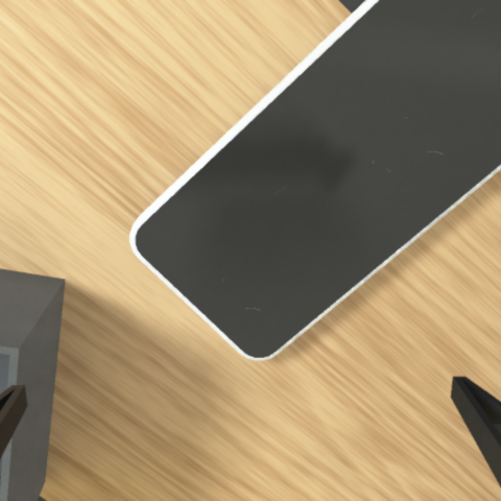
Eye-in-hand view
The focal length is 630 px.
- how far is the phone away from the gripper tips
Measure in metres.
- 0.106 m.
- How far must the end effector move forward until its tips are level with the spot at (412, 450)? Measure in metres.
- 0.101 m.
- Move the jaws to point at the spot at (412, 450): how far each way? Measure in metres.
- Right: 0.073 m / down: 0.091 m.
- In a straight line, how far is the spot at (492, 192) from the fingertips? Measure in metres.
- 0.138 m.
